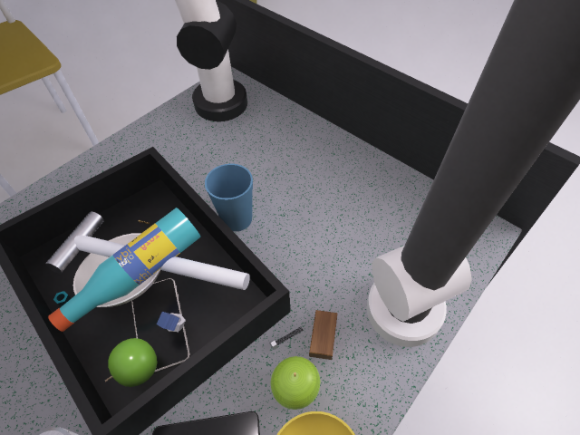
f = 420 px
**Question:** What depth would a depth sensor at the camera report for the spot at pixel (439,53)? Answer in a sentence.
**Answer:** The z-distance from the camera to the spot at pixel (439,53) is 2.414m.

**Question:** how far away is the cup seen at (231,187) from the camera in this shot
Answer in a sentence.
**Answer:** Measured from the camera, the cup seen at (231,187) is 0.778m away.

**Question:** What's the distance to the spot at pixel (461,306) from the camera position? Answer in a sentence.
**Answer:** From the lens, the spot at pixel (461,306) is about 0.687m away.

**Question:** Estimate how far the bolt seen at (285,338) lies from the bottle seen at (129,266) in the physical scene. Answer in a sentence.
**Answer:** The direct distance between the bottle seen at (129,266) and the bolt seen at (285,338) works out to 0.254m.

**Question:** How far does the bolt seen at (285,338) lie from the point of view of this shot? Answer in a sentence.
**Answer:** Judging by eye, the bolt seen at (285,338) is 0.658m from the camera.

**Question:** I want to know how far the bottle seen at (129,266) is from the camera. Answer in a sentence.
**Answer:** The bottle seen at (129,266) appears at a camera distance of 0.633m.

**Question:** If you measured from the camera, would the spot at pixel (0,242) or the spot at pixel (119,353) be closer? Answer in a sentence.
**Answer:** In the depth comparison of the spot at pixel (0,242) and the spot at pixel (119,353), the closer one is the spot at pixel (119,353).

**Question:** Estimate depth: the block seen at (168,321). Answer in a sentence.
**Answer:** Relative to the camera, the block seen at (168,321) sits at a depth of 0.626m.

